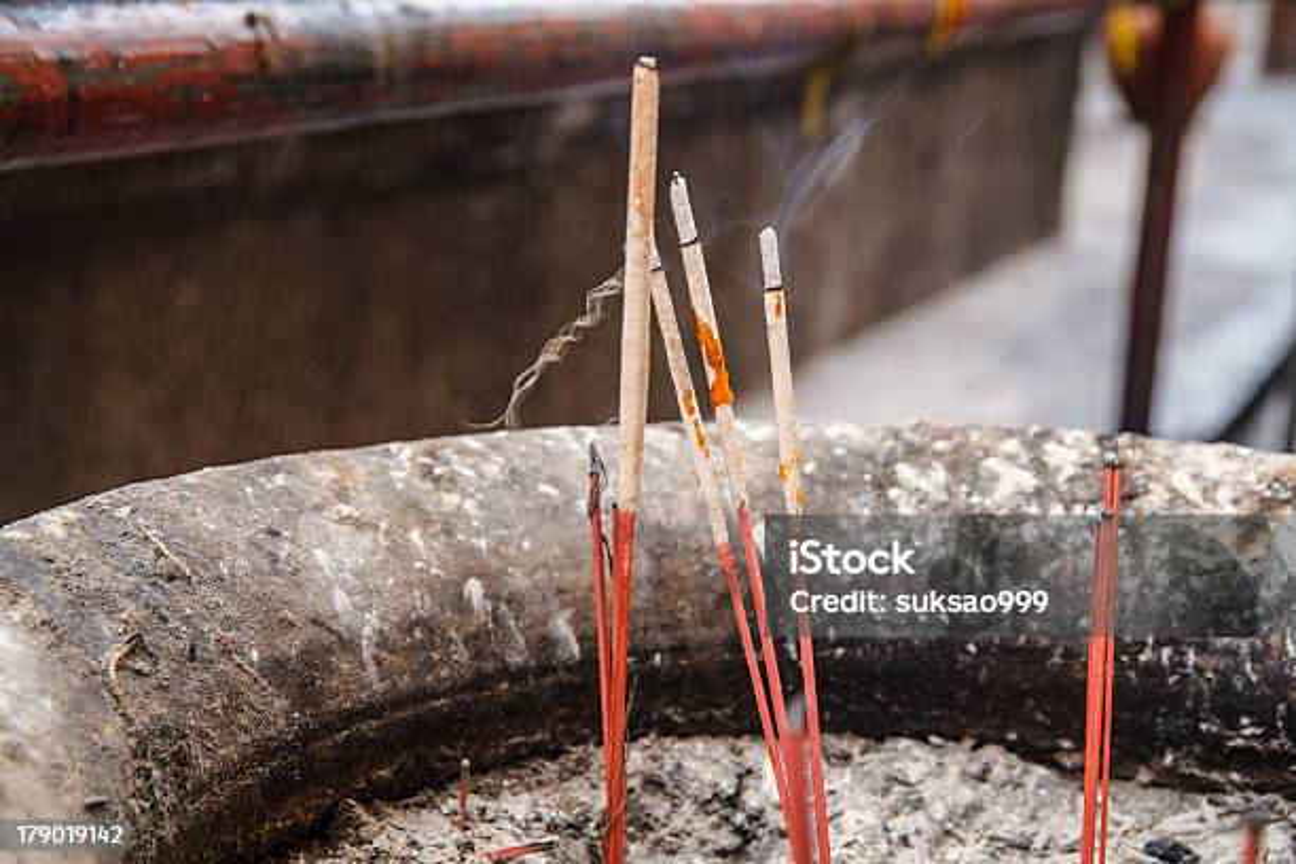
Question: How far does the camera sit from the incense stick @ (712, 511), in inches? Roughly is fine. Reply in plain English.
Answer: The z-distance from the camera to the incense stick @ (712, 511) is 31 in.

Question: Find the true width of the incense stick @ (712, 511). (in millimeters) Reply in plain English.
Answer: The real-world width of the incense stick @ (712, 511) is close to 4 mm.

